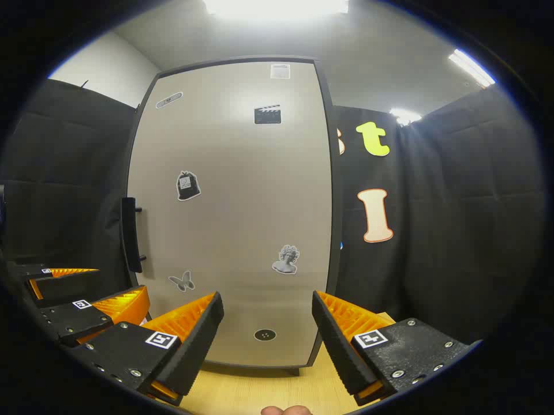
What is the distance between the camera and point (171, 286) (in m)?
0.263

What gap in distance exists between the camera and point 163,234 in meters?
0.265

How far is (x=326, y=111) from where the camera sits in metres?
0.257

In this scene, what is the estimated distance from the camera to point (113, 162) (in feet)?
2.033

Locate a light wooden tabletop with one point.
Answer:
[266, 392]

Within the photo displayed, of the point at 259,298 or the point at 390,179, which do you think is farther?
the point at 390,179

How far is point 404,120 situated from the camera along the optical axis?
2.360ft

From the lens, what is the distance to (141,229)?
0.263 m

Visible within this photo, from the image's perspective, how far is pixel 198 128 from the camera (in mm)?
267

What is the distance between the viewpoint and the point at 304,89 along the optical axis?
0.263 meters

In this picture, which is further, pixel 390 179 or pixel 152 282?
pixel 390 179

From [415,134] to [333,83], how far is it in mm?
922

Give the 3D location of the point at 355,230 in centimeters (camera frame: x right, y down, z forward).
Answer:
(40.3, 13.3, 88.2)

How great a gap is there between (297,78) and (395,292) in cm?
101.4

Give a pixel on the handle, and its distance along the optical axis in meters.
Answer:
(130,234), 0.235 meters

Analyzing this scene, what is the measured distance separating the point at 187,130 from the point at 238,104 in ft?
0.334

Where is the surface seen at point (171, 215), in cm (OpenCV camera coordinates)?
(-17.2, 1.4, 26.6)

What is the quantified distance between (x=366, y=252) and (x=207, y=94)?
3.199 feet
